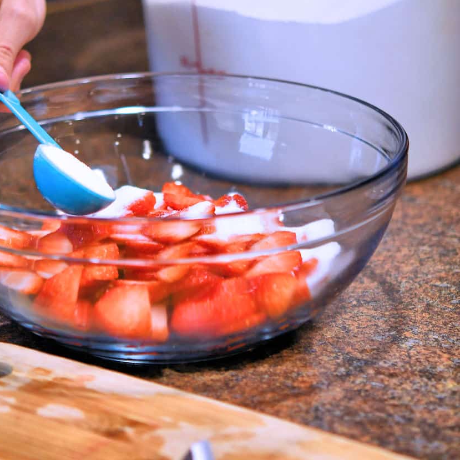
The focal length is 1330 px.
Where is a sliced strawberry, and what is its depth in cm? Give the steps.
Position in the image: (217, 310)
Opposite edges: (171, 323), (253, 301)
Span in pixels = √((253 - 171)² + (323 - 301)²) = 85 px
Physical span ≈ 4.0 cm
Distance = focal length · physical span / span in pixels = 1330 · 4.0 / 85 = 62.6 cm
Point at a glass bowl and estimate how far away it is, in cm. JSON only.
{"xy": [178, 240], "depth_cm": 61.8}
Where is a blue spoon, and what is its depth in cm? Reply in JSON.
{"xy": [56, 165], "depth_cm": 68.8}
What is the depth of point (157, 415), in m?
0.600
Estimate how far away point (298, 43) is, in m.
0.791
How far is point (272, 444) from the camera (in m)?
0.578
